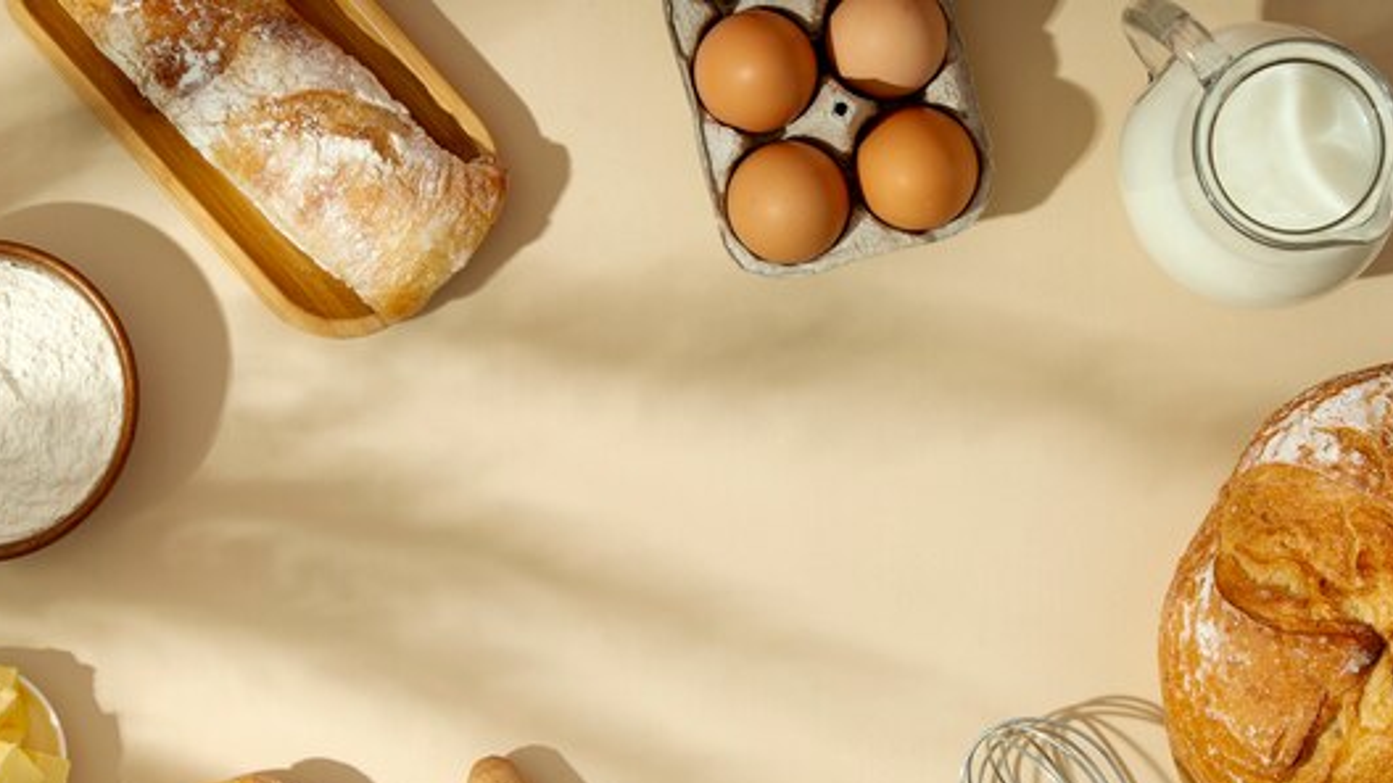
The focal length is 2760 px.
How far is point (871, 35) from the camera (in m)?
0.974
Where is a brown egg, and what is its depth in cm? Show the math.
Pixel: (916, 170)
Opposite edges: (871, 212), (961, 127)
Span in the image = √((961 - 871)² + (212 - 127)²) = 124 px
Actual span ≈ 4.4 cm
Distance from the camera = focal length · actual span / span in the image = 2760 · 4.4 / 124 = 97.9 cm
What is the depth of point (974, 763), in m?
1.045
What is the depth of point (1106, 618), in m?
1.044
